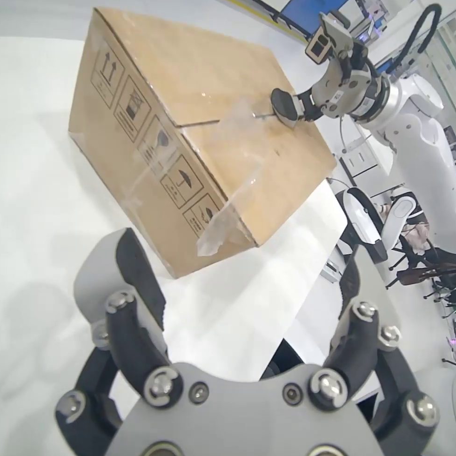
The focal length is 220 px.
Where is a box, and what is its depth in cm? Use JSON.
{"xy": [201, 99], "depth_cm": 20.5}
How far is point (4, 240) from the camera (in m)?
0.202
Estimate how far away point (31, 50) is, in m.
0.265
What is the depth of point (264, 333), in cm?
37.5
